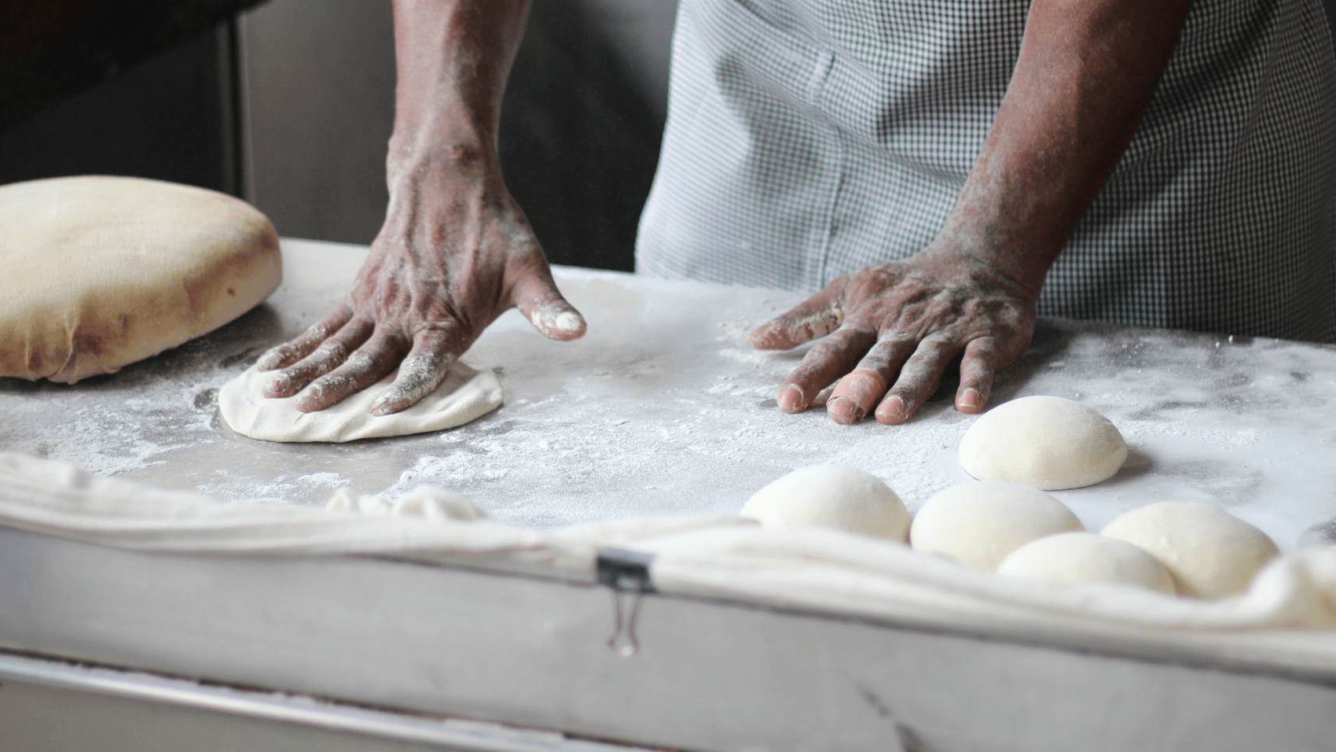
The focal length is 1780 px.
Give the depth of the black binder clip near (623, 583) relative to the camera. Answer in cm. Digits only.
92.6
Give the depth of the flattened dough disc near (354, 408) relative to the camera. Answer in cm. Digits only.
136.7
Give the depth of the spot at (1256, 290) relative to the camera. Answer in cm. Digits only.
165.1
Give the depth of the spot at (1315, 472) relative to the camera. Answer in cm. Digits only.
125.1
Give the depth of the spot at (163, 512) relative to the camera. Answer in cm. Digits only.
97.9
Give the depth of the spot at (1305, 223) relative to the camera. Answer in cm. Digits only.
167.8
